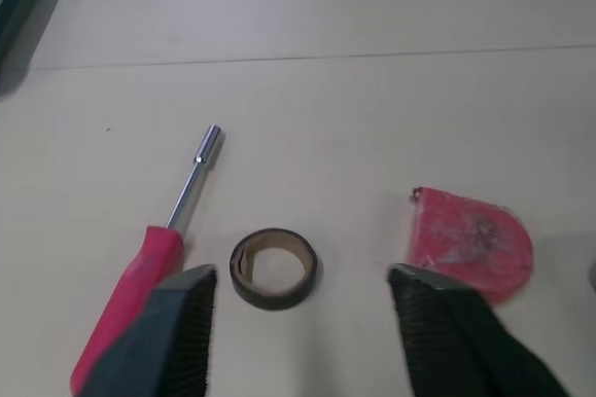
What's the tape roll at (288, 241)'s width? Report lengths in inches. 1.7in
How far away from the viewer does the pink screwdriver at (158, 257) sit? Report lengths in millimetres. 192mm
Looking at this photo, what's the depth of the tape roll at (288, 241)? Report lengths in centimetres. 21.0cm
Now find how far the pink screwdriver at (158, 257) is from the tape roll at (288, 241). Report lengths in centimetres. 6.6cm
